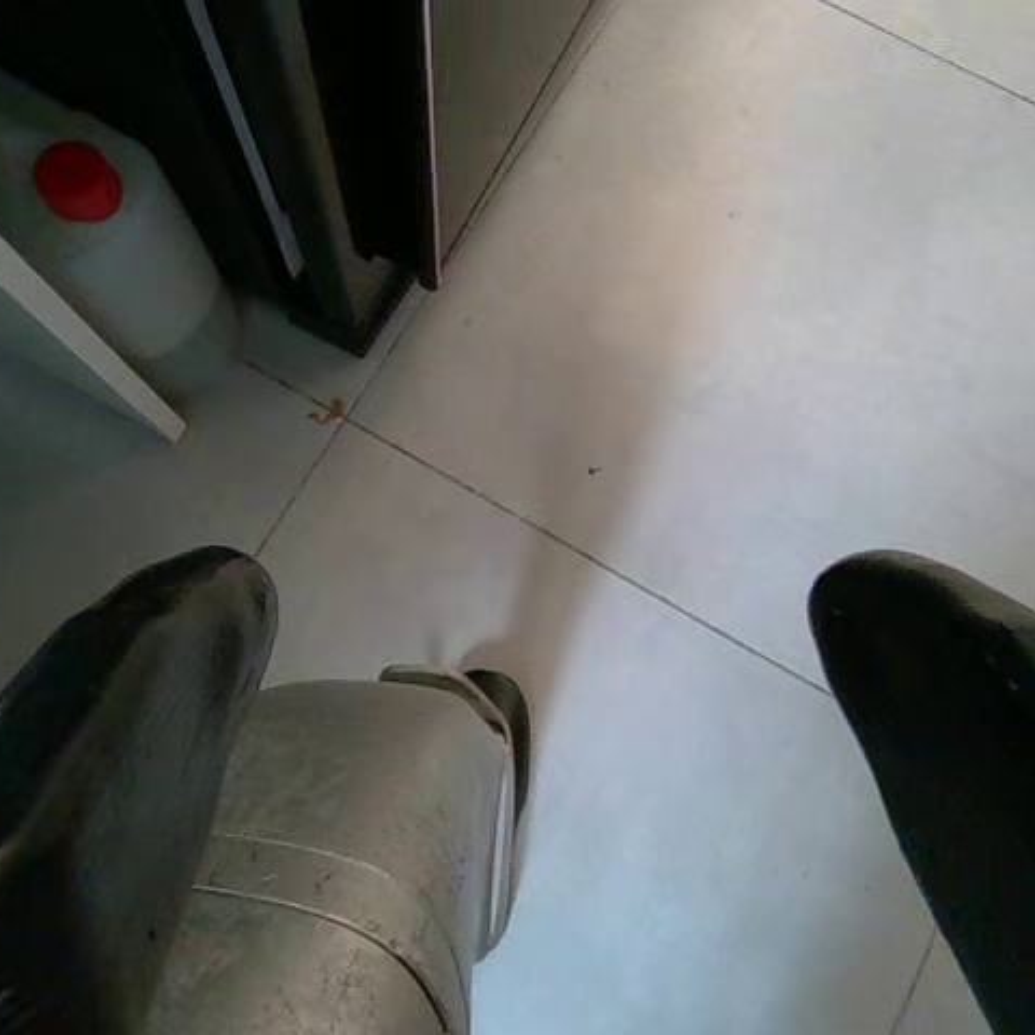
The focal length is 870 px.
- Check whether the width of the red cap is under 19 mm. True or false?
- false
